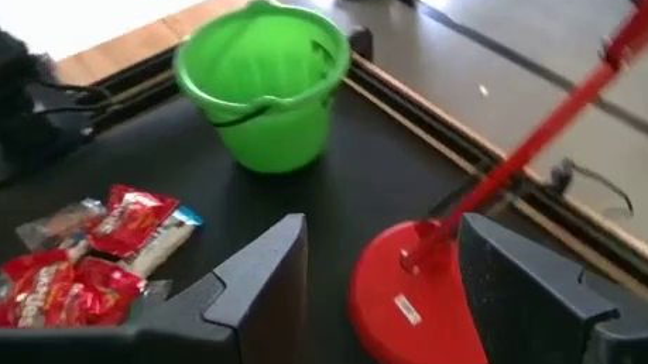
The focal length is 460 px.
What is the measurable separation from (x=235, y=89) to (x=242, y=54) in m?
0.041

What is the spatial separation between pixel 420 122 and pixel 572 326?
1.667ft

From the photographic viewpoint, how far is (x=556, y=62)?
195.5cm

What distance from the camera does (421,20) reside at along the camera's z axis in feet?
7.218

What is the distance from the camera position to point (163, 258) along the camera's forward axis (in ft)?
1.504

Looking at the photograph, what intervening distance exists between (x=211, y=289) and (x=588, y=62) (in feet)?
7.526

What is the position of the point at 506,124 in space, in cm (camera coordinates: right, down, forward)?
(70.8, -22.3, 173.2)

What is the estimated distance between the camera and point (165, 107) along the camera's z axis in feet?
1.932

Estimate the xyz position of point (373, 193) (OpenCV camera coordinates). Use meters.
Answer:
(0.055, 0.012, 0.502)

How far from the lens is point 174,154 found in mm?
542

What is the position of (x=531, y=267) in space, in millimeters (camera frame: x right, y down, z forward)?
(34, 14, 75)

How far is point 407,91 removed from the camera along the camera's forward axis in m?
0.578

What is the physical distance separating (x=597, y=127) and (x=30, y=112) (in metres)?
1.831

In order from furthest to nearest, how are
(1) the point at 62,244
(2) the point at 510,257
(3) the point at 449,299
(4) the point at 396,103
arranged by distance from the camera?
1. (4) the point at 396,103
2. (1) the point at 62,244
3. (3) the point at 449,299
4. (2) the point at 510,257

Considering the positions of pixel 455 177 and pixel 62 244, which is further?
pixel 455 177

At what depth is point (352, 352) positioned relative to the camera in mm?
399

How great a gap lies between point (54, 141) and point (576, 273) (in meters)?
0.582

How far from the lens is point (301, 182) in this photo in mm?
515

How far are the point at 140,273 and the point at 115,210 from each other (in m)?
0.080

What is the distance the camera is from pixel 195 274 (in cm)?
45.1

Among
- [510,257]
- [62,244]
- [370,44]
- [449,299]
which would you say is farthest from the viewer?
[370,44]

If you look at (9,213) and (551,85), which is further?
(551,85)

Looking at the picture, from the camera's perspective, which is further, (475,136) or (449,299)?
(475,136)
